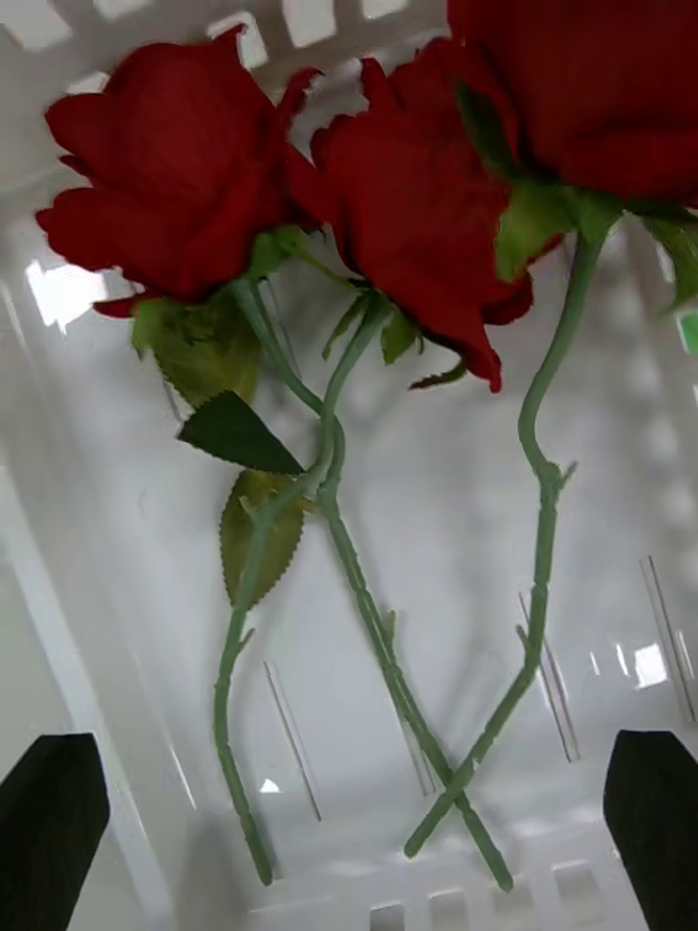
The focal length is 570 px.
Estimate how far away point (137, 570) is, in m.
0.23
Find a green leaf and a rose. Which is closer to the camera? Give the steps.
Green leaf: at (229, 428), depth ≈ 17.4 cm
Rose: at (406, 192), depth ≈ 14.5 cm
Comparison: 14.5 < 17.4
Closer to the camera: rose
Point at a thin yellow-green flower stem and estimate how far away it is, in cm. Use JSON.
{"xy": [551, 480], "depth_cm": 21.4}
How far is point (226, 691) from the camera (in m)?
0.23
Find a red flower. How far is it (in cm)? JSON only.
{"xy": [181, 169], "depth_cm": 14.7}
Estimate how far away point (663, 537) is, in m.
0.21
